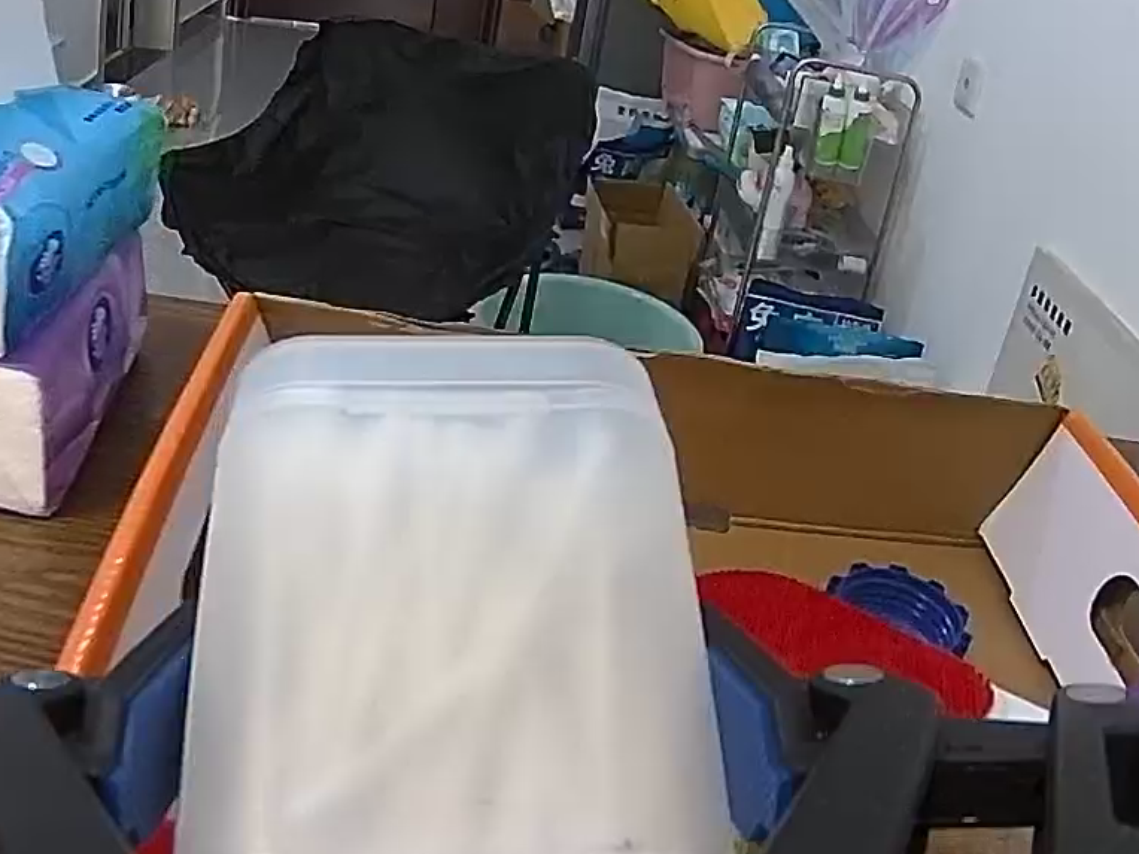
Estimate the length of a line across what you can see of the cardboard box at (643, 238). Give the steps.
True span ≈ 23.3 cm
Endpoints: (586, 224), (697, 252)
Span in the image = sqrt((697 - 586)^2 + (252 - 224)^2) = 114 px
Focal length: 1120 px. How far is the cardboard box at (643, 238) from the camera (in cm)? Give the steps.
Distance from the camera = focal length * true span / span in the image = 1120 * 23.3 / 114 = 228.9 cm
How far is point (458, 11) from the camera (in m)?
4.47
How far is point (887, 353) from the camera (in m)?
1.70
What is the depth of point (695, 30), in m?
2.46
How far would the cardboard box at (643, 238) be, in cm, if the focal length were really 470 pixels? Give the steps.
Distance from the camera = focal length * true span / span in the image = 470 * 23.3 / 114 = 96.1 cm
